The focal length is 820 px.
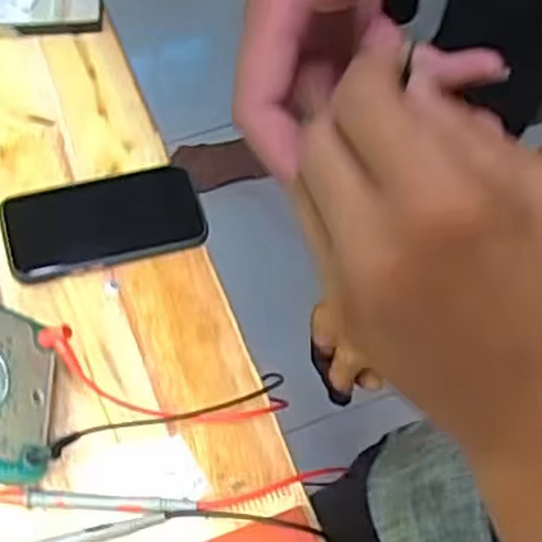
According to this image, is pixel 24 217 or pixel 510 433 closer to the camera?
pixel 510 433

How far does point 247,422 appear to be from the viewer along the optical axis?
55.3 cm

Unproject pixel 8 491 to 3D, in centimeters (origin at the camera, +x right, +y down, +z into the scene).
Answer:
(-17.0, 14.2, 51.3)

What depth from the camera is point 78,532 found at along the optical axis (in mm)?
506

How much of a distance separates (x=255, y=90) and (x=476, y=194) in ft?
0.360

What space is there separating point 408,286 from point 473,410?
0.049m

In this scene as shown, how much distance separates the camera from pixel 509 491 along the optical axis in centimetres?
23.5

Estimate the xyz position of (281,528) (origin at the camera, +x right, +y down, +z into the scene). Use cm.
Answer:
(0.7, 16.4, 51.5)

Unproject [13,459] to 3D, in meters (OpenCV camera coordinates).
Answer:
(-0.158, 0.116, 0.489)

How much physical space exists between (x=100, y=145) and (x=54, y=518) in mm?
303

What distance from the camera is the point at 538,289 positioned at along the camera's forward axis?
0.721 feet

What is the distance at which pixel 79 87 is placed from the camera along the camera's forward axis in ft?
2.292

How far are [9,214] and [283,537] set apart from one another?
1.022 feet

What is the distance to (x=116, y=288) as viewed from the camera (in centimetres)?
60.2

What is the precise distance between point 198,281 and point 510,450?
396 millimetres

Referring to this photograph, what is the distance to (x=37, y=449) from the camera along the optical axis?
501 millimetres

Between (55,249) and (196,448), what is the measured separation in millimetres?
186

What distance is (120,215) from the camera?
62.6 cm

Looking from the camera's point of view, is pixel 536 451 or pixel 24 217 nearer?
pixel 536 451

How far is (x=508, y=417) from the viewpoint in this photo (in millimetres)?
236
